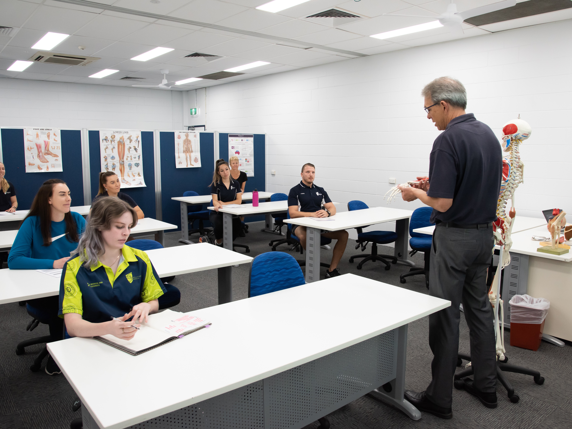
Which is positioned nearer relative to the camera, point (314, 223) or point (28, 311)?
point (28, 311)

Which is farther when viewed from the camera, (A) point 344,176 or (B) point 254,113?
(B) point 254,113

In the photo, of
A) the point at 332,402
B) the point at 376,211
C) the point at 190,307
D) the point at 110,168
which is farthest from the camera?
the point at 110,168

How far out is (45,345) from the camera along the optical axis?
2.78 meters

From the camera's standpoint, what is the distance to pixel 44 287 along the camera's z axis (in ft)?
7.16

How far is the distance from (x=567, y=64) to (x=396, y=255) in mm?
2726

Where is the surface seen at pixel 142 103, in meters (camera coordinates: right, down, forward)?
(-3.25, -2.53, 9.62)

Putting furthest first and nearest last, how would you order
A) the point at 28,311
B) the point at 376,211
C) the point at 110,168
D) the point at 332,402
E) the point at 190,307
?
the point at 110,168
the point at 376,211
the point at 190,307
the point at 28,311
the point at 332,402

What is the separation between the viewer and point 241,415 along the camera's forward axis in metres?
1.57

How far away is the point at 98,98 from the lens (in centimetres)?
903

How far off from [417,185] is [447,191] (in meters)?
0.35

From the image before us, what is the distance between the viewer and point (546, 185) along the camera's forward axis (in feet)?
14.5

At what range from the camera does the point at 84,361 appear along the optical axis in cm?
144

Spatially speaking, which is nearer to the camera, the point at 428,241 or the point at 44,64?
the point at 428,241

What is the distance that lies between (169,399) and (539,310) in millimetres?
2676

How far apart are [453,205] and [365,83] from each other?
4.50 meters

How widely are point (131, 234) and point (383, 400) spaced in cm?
276

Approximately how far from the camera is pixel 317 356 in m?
1.50

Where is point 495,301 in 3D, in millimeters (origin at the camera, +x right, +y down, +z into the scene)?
(1223, 510, 2431)

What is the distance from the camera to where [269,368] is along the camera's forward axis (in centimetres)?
139

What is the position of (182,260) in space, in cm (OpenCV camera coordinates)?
(-67, 30, 274)

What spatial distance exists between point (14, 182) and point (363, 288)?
5103mm

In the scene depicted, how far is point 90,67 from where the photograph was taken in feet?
23.2
